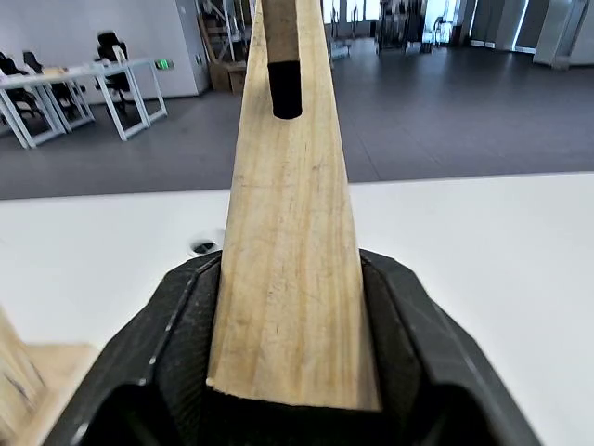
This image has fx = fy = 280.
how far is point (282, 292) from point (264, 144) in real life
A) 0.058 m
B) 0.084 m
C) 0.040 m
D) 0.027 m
A
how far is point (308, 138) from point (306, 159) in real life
0.010 m
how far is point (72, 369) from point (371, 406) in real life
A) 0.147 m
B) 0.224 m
B
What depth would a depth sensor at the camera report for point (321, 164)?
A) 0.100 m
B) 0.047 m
A
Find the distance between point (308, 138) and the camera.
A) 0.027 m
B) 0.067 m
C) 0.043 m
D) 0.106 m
D
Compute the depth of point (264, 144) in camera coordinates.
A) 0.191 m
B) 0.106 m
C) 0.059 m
B
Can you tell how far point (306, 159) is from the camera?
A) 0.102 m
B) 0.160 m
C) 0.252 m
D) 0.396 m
A
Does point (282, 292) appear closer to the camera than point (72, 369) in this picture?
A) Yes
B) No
A
